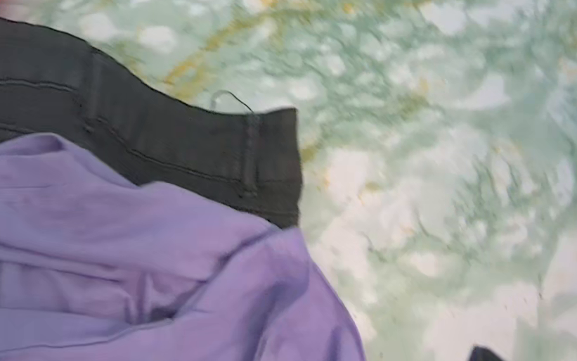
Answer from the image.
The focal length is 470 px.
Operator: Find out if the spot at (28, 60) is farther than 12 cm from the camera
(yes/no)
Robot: yes
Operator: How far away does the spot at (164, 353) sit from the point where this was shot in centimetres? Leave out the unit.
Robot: 27.4
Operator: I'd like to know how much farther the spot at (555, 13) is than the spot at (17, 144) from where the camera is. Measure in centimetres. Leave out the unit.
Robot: 29.2
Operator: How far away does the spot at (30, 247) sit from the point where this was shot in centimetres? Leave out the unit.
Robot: 23.2
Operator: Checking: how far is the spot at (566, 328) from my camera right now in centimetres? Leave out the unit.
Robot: 40.4
